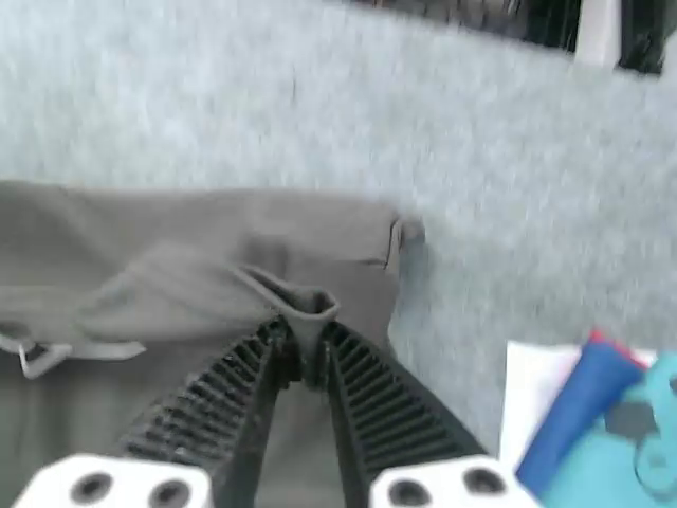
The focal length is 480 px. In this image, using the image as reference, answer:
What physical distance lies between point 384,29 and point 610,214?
17.4cm

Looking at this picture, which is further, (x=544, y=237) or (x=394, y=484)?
(x=544, y=237)

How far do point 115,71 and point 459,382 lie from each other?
0.893 feet

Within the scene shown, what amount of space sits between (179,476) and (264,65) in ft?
0.88

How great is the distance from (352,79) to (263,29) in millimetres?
65

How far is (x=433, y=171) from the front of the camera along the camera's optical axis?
0.28m

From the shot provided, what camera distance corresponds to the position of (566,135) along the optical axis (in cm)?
28.6

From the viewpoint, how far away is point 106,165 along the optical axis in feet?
0.93

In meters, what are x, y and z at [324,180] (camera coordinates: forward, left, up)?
(0.281, 0.005, 0.040)

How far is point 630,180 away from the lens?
28.1cm

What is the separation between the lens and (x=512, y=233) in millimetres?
274

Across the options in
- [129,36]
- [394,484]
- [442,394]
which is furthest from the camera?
[129,36]

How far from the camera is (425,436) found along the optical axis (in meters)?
0.09

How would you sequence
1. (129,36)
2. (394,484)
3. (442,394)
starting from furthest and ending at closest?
(129,36)
(442,394)
(394,484)

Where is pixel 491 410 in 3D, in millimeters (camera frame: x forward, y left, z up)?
(256, -84, -85)

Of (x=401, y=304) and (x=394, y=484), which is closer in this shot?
(x=394, y=484)

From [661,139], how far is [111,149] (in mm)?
327

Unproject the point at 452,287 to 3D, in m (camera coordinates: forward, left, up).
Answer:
(0.268, -0.067, -0.021)

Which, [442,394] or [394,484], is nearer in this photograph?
[394,484]

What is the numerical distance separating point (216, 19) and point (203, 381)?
0.880 feet

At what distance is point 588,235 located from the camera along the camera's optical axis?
0.900 feet

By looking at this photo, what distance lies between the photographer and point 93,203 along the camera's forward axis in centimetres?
23.1

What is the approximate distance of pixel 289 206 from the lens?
23.2cm
